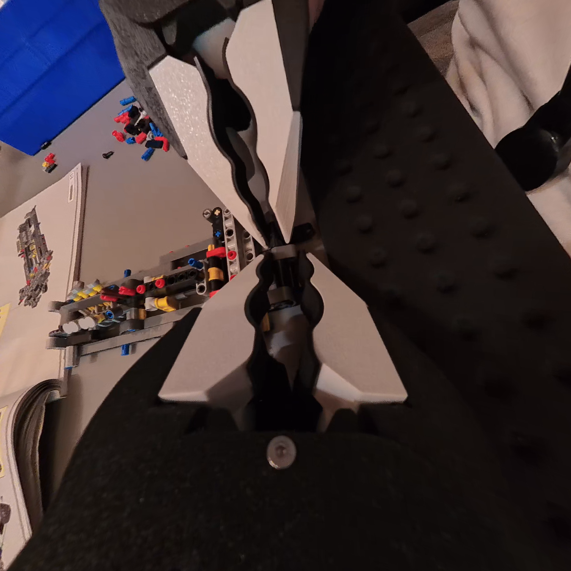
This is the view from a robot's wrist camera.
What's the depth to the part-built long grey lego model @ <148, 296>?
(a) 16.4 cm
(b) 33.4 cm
a
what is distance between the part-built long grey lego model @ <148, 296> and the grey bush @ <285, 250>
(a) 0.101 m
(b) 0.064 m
a
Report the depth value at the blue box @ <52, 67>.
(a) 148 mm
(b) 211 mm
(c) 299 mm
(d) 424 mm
c
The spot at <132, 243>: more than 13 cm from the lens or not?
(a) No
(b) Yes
b
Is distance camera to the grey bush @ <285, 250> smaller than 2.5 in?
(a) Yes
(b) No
b
